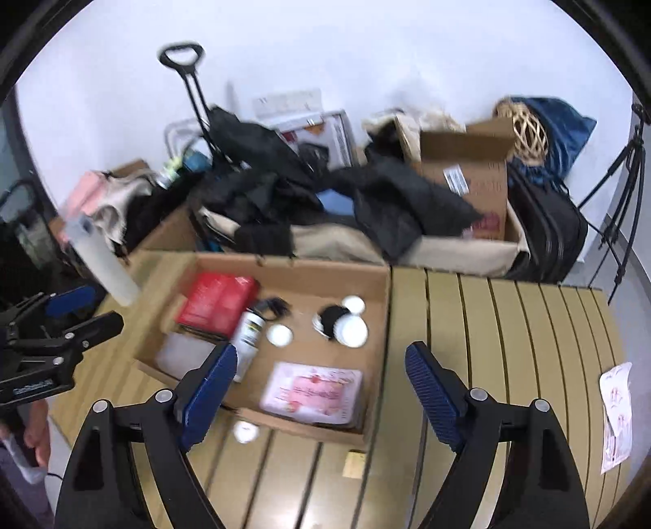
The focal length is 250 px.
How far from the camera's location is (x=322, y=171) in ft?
2.52

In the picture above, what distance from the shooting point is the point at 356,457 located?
217mm

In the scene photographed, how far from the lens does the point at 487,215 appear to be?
45.0 cm

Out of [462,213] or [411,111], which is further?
[411,111]

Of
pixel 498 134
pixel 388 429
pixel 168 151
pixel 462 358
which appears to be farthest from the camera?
pixel 168 151

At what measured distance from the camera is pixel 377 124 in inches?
22.15

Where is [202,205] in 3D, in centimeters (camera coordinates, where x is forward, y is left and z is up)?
(57.6, 30.5, 18.2)

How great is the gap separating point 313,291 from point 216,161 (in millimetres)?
575

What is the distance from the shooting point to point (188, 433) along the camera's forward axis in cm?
6.0

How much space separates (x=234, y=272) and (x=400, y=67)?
0.74 metres

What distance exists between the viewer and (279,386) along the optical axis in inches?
10.79

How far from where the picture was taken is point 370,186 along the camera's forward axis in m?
0.39

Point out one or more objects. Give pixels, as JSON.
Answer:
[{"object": "cardboard box", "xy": [381, 326]}]

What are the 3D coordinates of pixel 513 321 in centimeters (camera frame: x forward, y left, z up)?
(30.0, -29.9, -7.1)

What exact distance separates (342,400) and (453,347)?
16.8cm

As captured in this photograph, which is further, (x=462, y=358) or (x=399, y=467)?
(x=462, y=358)

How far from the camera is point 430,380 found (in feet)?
0.27

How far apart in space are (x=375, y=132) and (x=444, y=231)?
0.38 meters
